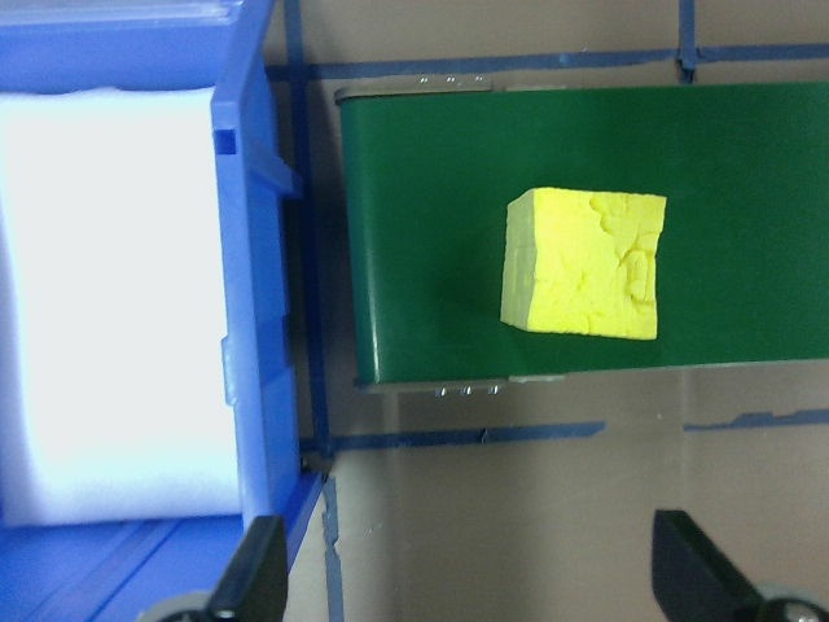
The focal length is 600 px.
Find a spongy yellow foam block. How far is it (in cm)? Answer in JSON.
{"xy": [579, 262], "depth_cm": 26.5}
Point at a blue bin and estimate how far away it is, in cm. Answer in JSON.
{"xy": [87, 570], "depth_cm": 30.5}
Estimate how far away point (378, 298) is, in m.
0.310
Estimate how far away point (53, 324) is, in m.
0.345
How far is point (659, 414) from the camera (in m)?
0.388
